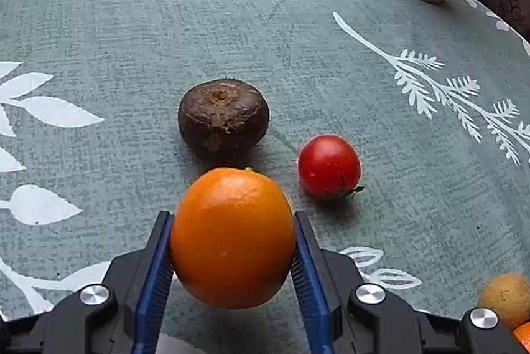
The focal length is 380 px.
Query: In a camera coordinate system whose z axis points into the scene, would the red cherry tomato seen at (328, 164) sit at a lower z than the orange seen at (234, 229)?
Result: no
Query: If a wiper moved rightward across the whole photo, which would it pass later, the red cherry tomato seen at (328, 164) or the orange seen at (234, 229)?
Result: the red cherry tomato
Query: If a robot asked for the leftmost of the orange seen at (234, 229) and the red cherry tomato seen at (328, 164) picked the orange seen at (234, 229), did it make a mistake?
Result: no
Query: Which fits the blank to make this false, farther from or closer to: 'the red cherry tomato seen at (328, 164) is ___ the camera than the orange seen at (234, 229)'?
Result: closer to
